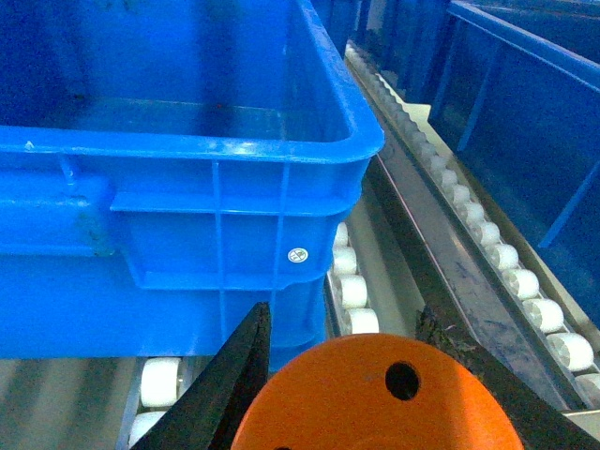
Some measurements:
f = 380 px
distance from the small orange plastic cylinder cap at column 375, row 398 to the point at column 337, row 77 - 0.194 meters
Euclidean the point at column 428, row 183–the point at column 157, row 177 - 0.423 meters
foreground pick, the small orange plastic cylinder cap at column 375, row 398 vs the point at column 395, row 149 - The small orange plastic cylinder cap at column 375, row 398
camera depth of the point at column 417, row 64 - 0.603 meters
lens-to-point at column 177, row 424 distance - 0.062 meters
the point at column 337, row 77 depth from viewpoint - 0.215 meters
